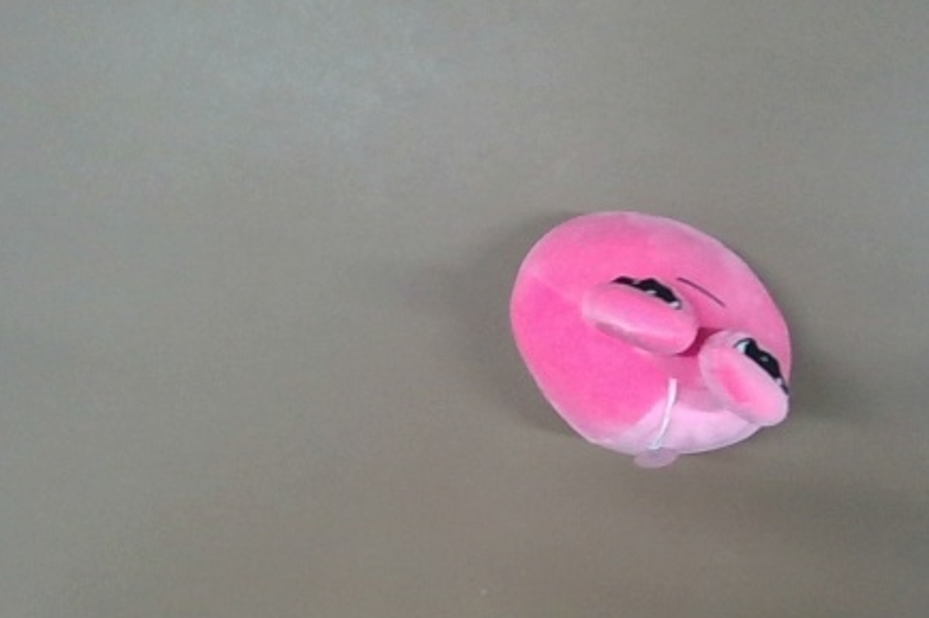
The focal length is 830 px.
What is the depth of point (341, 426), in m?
0.628
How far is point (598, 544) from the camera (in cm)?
63.6
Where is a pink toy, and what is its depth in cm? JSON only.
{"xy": [649, 334], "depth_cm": 42.9}
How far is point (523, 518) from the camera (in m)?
0.635
